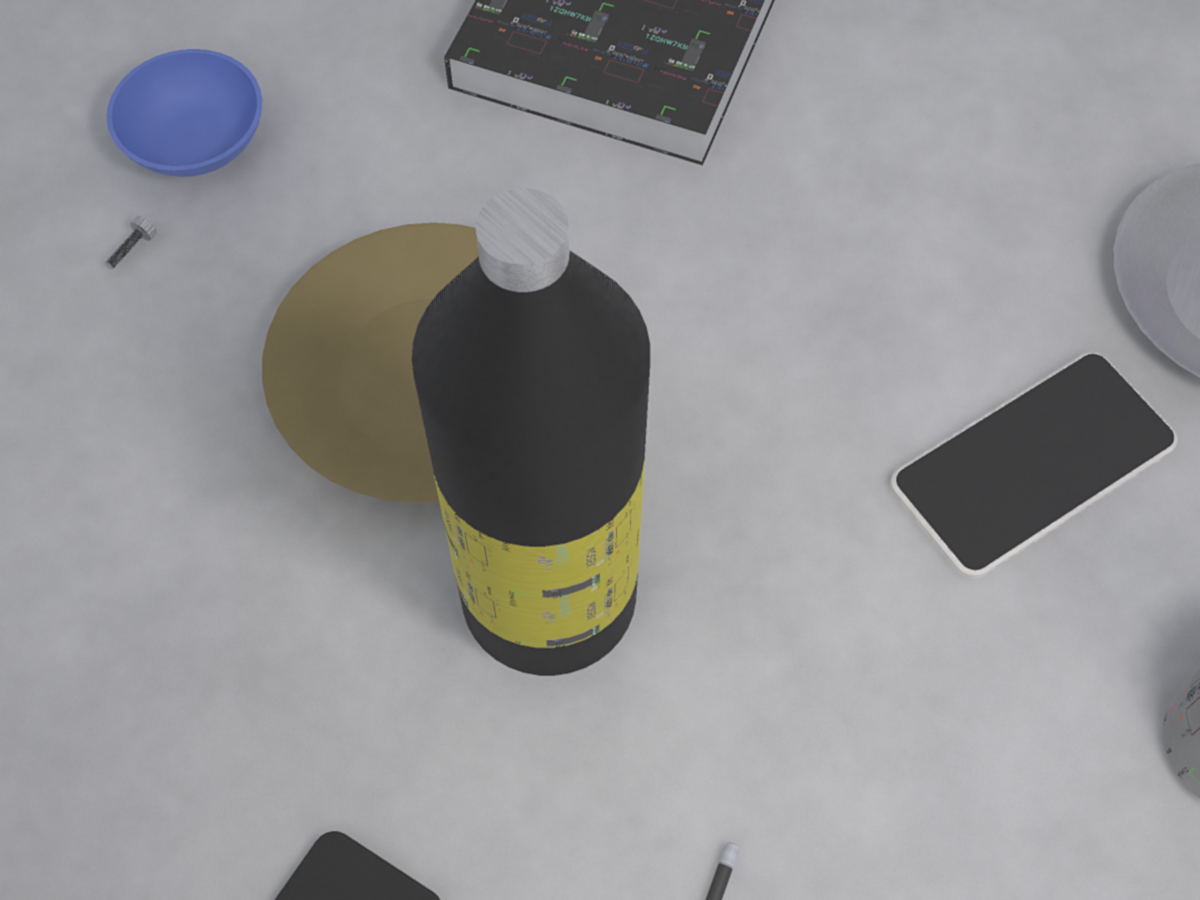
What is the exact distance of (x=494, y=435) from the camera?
54.3 centimetres

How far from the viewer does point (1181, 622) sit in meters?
0.766

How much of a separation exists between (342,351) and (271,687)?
189 mm

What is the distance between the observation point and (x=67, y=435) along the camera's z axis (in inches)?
32.04

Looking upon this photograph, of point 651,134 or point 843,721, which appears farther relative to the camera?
point 651,134

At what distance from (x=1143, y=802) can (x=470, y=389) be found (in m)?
0.400

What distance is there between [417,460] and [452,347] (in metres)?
0.270

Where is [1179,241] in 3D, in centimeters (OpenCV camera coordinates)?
(32.5, -11.7, 86.6)

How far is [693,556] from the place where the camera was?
78.2cm

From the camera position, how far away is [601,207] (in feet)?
2.895

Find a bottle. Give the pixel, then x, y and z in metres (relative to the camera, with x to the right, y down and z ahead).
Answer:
[537,438], at (-0.022, -0.004, 0.542)

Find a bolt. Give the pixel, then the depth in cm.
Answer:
(138, 233), 86.2 cm

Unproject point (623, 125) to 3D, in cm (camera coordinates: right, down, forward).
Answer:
(1.4, -18.8, 89.5)

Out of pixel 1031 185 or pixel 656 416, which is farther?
pixel 1031 185

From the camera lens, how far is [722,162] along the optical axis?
89.8 cm

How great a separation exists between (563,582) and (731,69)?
37.9 cm

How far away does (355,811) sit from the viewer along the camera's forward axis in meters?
0.722

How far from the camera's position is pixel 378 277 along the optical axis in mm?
846

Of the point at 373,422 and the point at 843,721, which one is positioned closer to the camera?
the point at 843,721
